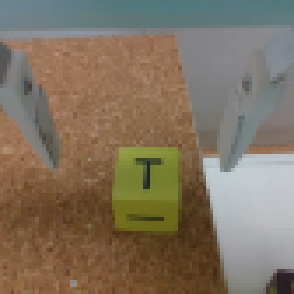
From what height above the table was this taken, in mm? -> 192 mm.
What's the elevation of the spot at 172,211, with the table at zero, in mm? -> 23 mm.
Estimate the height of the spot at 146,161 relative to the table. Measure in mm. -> 35 mm.
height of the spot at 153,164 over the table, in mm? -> 35 mm.
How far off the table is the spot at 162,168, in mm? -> 35 mm.
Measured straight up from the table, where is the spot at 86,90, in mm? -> 0 mm.
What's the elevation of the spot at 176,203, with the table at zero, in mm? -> 31 mm.
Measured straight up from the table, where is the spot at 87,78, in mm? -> 0 mm.
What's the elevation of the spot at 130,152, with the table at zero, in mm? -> 35 mm.
